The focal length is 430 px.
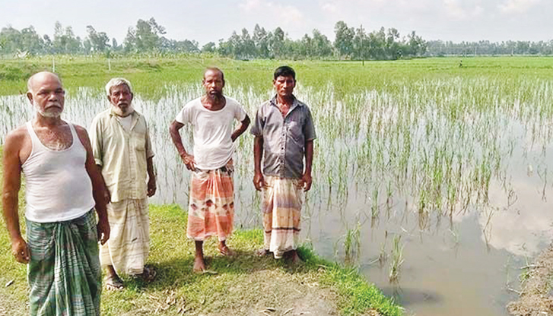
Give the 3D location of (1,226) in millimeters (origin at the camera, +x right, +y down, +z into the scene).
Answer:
(-2671, 669, 4184)

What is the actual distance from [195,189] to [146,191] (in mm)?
356

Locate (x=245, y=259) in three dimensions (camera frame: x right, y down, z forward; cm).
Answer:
(-25, 81, 343)

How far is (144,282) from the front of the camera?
3.09 meters

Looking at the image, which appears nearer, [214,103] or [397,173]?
[214,103]

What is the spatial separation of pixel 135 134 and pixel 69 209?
0.92 m

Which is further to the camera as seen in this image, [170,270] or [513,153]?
[513,153]

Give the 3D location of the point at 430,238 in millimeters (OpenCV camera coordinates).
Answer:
(1578, 832, 4407)

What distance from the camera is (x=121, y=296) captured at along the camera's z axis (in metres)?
2.94

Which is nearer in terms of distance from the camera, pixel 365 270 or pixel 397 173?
pixel 365 270

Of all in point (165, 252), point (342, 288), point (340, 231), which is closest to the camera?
point (342, 288)

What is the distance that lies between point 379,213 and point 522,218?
1549mm

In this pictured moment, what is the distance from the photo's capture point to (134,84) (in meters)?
17.0

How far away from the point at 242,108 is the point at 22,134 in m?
1.60

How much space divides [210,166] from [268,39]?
2340 inches

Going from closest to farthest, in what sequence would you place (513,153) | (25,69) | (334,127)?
(513,153), (334,127), (25,69)

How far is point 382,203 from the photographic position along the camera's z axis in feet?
17.1

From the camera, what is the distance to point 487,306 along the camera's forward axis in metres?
3.30

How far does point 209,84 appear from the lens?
305 cm

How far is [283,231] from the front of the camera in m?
3.16

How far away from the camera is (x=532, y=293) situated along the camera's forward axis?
3.32m

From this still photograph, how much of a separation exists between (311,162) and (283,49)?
5509 centimetres

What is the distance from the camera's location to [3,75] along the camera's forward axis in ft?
61.1
